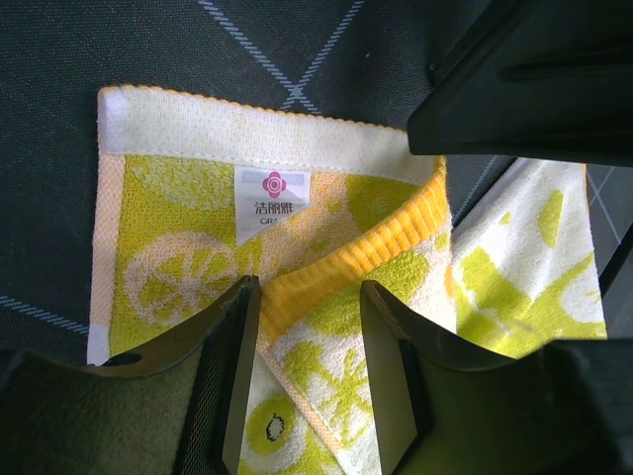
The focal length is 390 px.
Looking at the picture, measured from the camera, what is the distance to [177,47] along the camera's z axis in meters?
0.119

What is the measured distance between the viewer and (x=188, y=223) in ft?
0.438

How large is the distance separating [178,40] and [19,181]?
0.062 metres

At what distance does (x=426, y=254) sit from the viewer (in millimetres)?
157

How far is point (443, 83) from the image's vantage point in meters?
0.113

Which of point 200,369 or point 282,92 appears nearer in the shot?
point 200,369

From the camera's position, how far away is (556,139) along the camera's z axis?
0.107 metres

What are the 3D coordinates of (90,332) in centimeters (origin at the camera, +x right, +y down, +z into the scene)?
(-7.5, 3.1, 12.7)

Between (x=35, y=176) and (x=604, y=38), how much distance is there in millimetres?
152

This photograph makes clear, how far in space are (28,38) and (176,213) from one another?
6.0 cm

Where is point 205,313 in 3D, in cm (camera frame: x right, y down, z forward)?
(-3.1, 2.0, 10.6)

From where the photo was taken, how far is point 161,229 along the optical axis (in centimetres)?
12.9

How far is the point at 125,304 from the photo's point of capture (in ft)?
0.428

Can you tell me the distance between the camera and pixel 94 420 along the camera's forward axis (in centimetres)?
4.5

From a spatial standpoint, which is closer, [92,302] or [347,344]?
[92,302]

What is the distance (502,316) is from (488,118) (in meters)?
0.146

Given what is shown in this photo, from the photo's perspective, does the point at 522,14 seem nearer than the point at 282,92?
Yes
